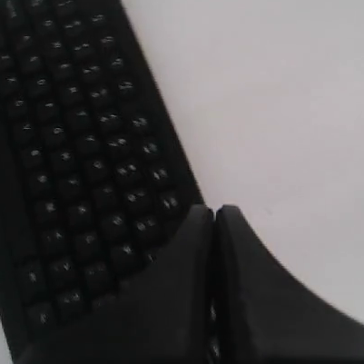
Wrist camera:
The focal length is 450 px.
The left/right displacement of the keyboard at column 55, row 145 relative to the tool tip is 10 centimetres to the left.
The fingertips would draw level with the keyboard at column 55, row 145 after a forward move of 18 centimetres.
